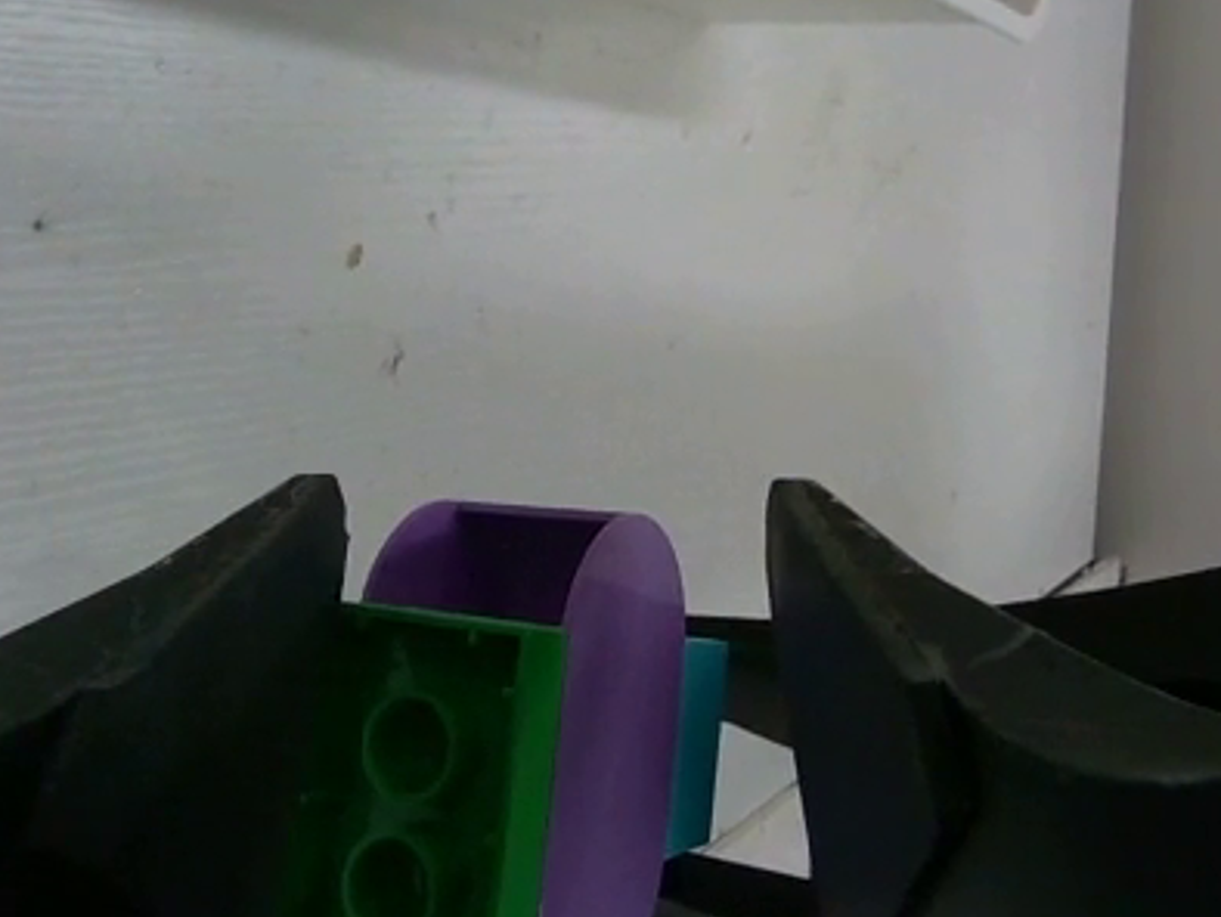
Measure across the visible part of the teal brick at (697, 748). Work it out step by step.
Physical size ≈ 3.1 cm
Edges: (687, 849), (709, 639)
Size in pixels = √((709 − 687)² + (849 − 639)²) = 211 px
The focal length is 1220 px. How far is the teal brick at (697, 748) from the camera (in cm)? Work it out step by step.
Depth = focal length × physical size / size in pixels = 1220 × 3.1 / 211 = 17.9 cm
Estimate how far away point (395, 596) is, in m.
0.159
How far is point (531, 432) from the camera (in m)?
0.317
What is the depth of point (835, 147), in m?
0.429
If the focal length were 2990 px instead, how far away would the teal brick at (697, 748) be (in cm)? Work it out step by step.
Depth = focal length × physical size / size in pixels = 2990 × 3.1 / 211 = 43.9 cm
